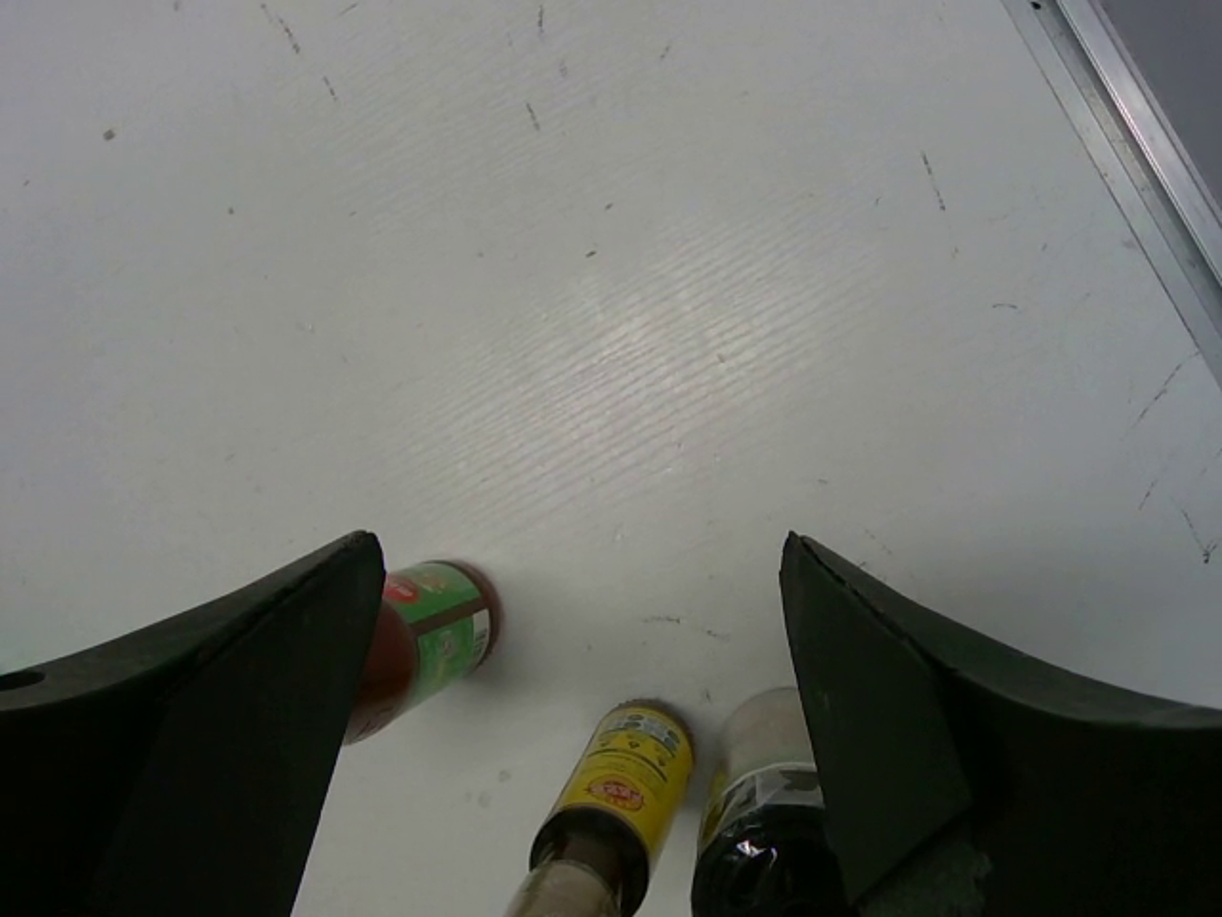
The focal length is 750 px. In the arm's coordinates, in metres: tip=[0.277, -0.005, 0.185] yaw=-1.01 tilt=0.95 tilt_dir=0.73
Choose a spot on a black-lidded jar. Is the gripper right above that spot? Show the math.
Black-lidded jar: pixel (766, 864)
Spot straight below the gripper: (691, 525)
Error right in the image ≈ 0.035 m
Error up in the image ≈ -0.088 m
Image right, in the arm's axes = (cos(yaw), sin(yaw)) = (cos(-1.01), sin(-1.01)) = (0.532, -0.847)
Image up, in the arm's axes = (-sin(yaw), cos(yaw)) = (0.847, 0.532)
Move = error right × image right + error up × image up = 0.035 × (0.532, -0.847) + (-0.088) × (0.847, 0.532) = (-0.056, -0.076) m
Target = tip + move = (0.277, -0.005) + (-0.056, -0.076) = (0.221, -0.081) m
Length of the move = √((-0.056)² + (-0.076)²) = 0.094 m
Lined up (within 0.02 m)? 0.094 ≥ 0.02, so no
